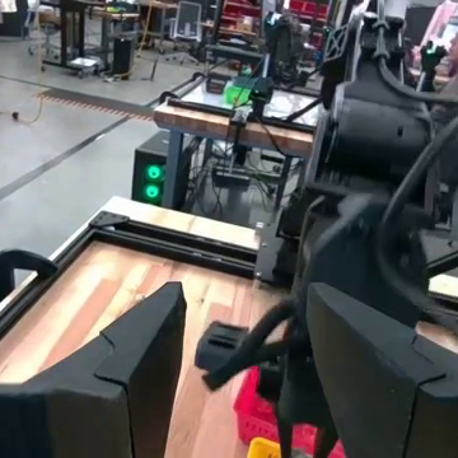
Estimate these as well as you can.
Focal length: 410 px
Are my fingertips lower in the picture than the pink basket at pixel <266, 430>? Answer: No.
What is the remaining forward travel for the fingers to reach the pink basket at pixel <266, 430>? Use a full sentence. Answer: The approach-axis offset between the TCP and the pink basket at pixel <266, 430> is 229 millimeters.
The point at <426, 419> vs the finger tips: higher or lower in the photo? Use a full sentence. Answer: In the photo, the point at <426, 419> appears lower than the finger tips.
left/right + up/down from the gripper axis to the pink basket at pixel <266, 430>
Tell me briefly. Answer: Move 43 millimeters to the right and 278 millimeters down.
